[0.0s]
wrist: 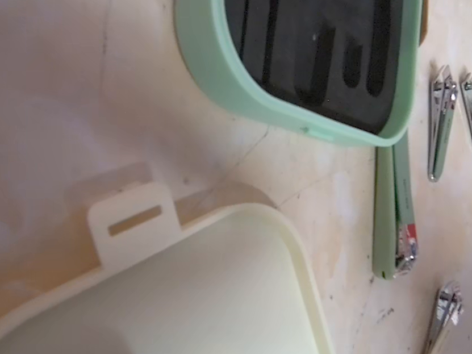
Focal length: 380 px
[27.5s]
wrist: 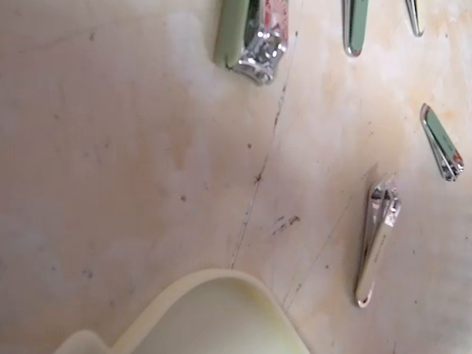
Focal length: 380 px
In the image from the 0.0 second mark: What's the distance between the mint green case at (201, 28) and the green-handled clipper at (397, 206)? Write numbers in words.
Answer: Twelve centimetres
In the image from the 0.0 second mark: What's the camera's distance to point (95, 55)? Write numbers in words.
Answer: Ten centimetres
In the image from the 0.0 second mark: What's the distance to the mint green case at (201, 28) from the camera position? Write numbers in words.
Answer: Ten centimetres
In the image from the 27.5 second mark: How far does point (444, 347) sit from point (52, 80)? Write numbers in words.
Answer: Twenty-nine centimetres
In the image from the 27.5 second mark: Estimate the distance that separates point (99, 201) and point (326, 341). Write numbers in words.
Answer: Eleven centimetres
